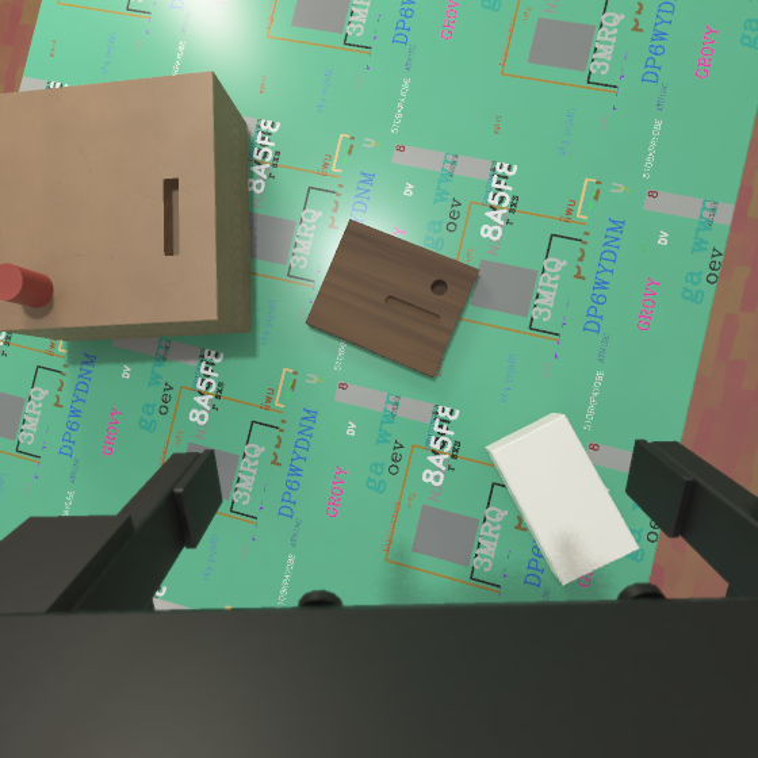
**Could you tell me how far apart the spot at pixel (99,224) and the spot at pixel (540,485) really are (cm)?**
35.9

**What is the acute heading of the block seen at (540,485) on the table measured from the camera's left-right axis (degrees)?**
62

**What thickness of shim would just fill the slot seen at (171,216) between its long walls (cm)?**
1.1

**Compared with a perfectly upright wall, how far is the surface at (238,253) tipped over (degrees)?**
0

